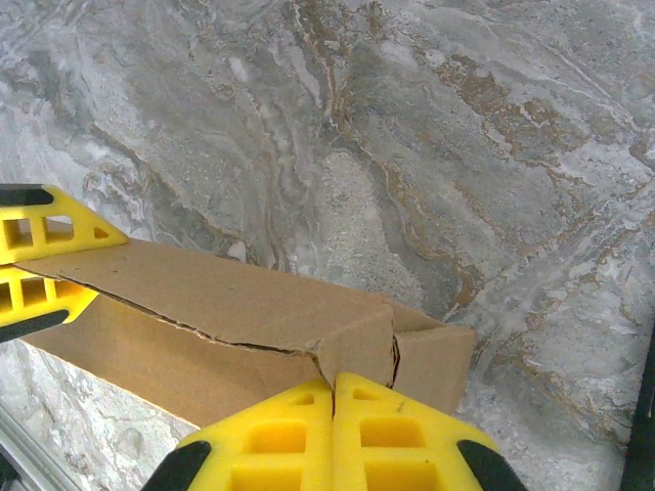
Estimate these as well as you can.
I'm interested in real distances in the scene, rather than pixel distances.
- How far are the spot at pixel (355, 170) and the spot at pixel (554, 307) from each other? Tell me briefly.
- Around 180 millimeters, point to point.
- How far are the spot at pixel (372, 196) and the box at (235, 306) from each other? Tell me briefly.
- Around 233 millimeters, point to point.
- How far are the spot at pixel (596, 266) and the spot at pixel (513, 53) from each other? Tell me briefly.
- Around 168 millimeters, point to point.
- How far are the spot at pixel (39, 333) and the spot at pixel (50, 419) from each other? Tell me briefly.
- Around 302 millimeters, point to point.
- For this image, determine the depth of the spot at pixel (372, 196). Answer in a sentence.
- It's roughly 327 millimeters from the lens.
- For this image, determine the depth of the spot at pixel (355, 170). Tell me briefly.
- Around 335 millimeters.
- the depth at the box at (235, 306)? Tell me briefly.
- About 109 millimeters.
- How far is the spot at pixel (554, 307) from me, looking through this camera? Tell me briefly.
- 272 millimeters.
